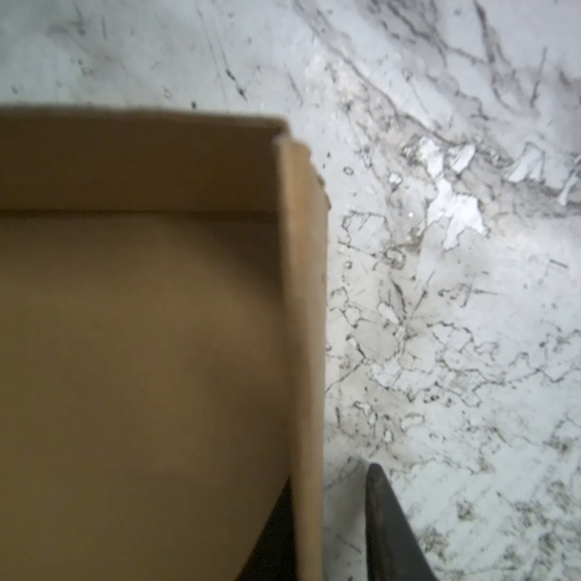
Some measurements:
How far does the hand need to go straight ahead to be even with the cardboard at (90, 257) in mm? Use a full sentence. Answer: The approach-axis offset between the TCP and the cardboard is 21 mm.
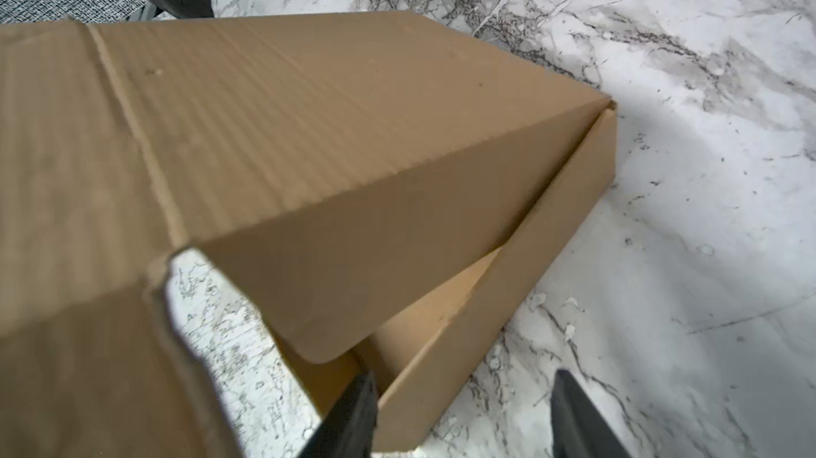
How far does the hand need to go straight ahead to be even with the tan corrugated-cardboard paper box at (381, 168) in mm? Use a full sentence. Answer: The approach-axis offset between the TCP and the tan corrugated-cardboard paper box is 22 mm.
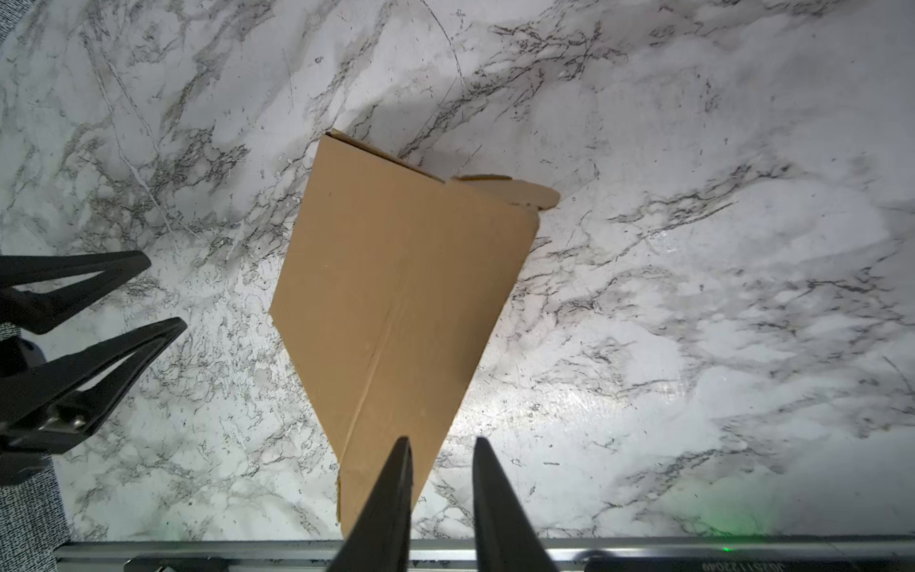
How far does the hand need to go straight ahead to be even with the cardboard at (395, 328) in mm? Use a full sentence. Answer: The approach-axis offset between the TCP and the cardboard is 70 mm.
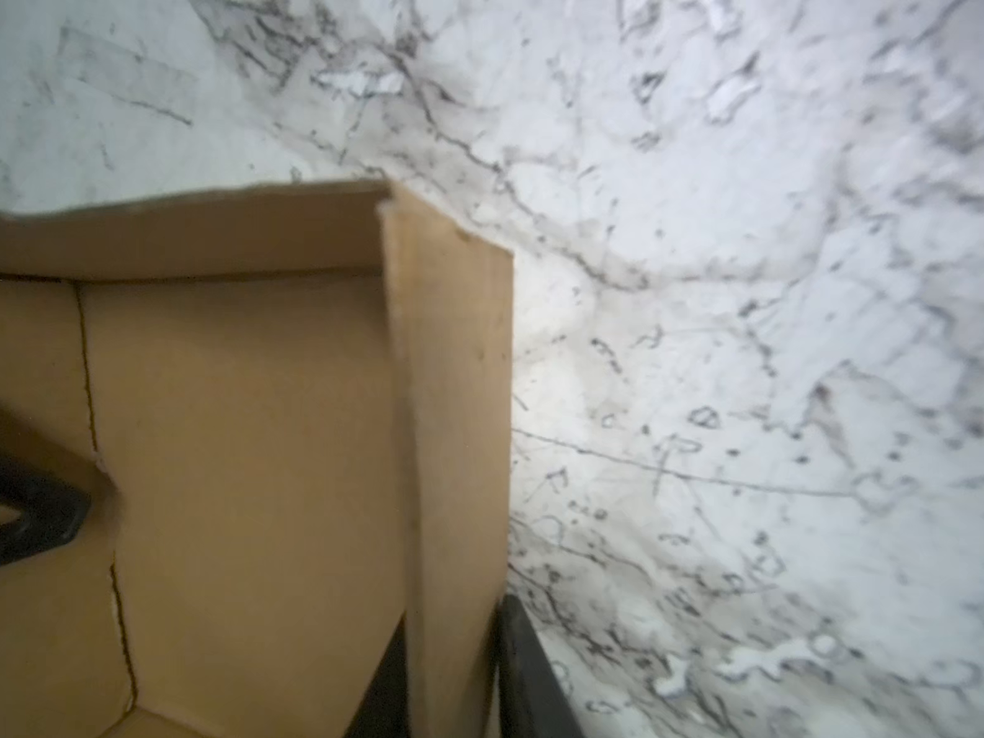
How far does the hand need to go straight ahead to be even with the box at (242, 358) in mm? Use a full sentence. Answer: The approach-axis offset between the TCP and the box is 36 mm.
